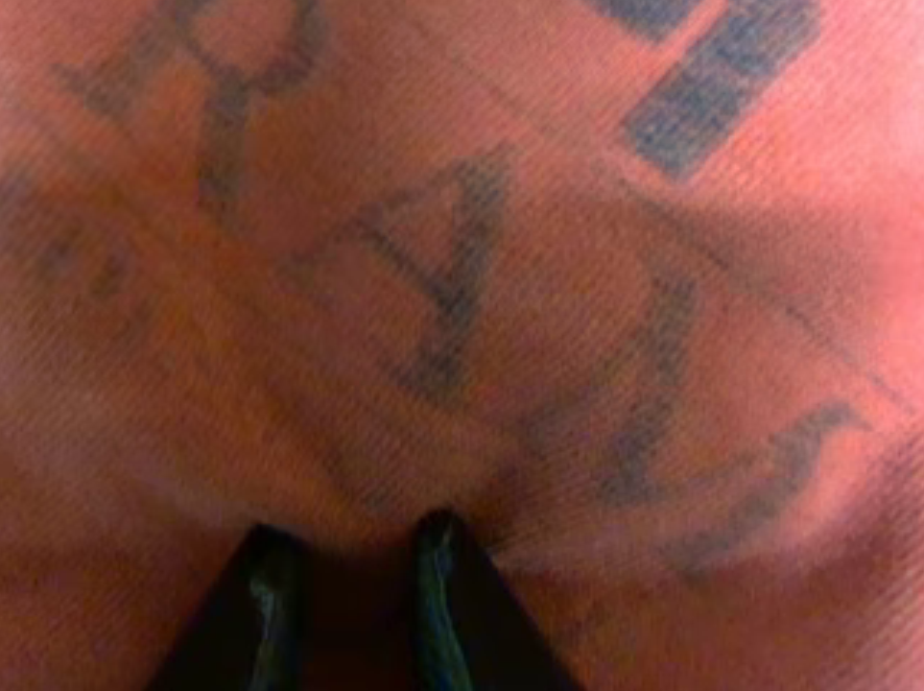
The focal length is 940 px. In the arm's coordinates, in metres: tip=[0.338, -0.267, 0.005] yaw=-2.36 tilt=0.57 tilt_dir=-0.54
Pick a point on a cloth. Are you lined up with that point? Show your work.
Cloth: at (574, 139)
Where the gripper would land: (349, 598)
Gap right in the picture ≈ 0.023 m
Gap up in the picture ≈ 0.047 m
Picture right, in the arm's axes = (cos(yaw), sin(yaw)) = (cos(-2.36), sin(-2.36)) = (-0.710, -0.704)
Picture up, in the arm's axes = (-sin(yaw), cos(yaw)) = (0.704, -0.710)
Move = gap right × picture right + gap up × picture up = 0.023 × (-0.710, -0.704) + 0.047 × (0.704, -0.710) = (0.017, -0.050) m
New position = tip + move = (0.338, -0.267) + (0.017, -0.050) = (0.355, -0.317) m
Distance to move = √(0.017² + (-0.050)²) = 0.053 m
Lined up (within 0.02 m)? 0.053 ≥ 0.02, so no
